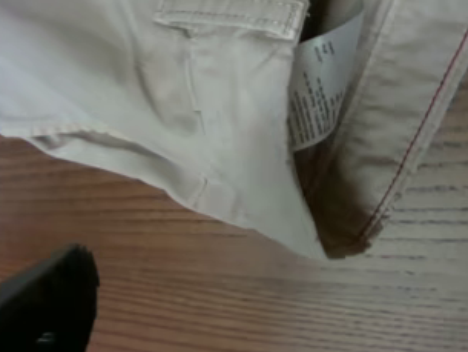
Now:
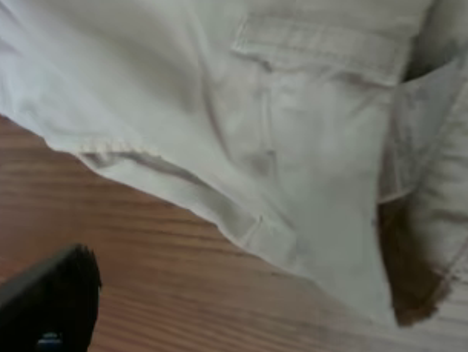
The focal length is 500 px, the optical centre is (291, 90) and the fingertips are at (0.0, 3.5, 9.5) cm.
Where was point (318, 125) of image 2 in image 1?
[233, 80]
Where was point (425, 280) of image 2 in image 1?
[360, 221]
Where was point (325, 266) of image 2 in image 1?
[260, 212]
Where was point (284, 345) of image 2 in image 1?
[248, 300]
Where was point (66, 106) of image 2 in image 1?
[14, 94]
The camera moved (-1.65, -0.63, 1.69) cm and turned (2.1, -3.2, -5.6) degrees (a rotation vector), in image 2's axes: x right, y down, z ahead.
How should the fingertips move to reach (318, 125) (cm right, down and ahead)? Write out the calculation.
Match in image 1: (233, 80)
Lens distortion: small
With the camera's turn undone = (233, 80) rotated by (-2.1, 3.2, 5.6) degrees = (261, 94)
Parallax in x = 261 − 318 = -57 px
Pixels from centre = 261 − 291 = -30 px
Depth = (focal length × move right − pixels from centre × move ahead) / parallax = (500 × (-1.65) − (-30) × 1.69) / (-57) = (-825 − (-50.7)) / (-57) = -774.3 / (-57) = 13.6 cm
Right of the camera = (x − centre x) × depth / focal length = (318 − 291) × 13.6 / 500 = 0.7 cm
Down from the camera = (y − centre y) × depth / focal length = (125 − 90) × 13.6 / 500 = 1.0 cm
From the fingertips = (right, down, depth) − fingertips = (0.7, 1.0, 13.6) − (0.0, 3.5, 9.5) = (0.7, -2.5, 4.1) cm
Would the fingertips close on that exact spot? no
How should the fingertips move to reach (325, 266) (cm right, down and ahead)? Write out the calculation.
Match in image 1: (260, 212)
Lens distortion: small
With the camera's turn undone = (260, 212) rotated by (-2.1, 3.2, 5.6) degrees = (275, 229)
Parallax in x = 275 − 325 = -50 px
Pixels from centre = 275 − 291 = -16 px
Depth = (focal length × move right − pixels from centre × move ahead) / parallax = (500 × (-1.65) − (-16) × 1.69) / (-50) = (-825 − (-27.04)) / (-50) = -797.96 / (-50) = 16.0 cm
Right of the camera = (x − centre x) × depth / focal length = (325 − 291) × 16.0 / 500 = 1.1 cm
Down from the camera = (y − centre y) × depth / focal length = (266 − 90) × 16.0 / 500 = 5.6 cm
From the fingertips = (right, down, depth) − fingertips = (1.1, 5.6, 16.0) − (0.0, 3.5, 9.5) = (1.1, 2.1, 6.5) cm
Would the fingertips close on that exact spot? no
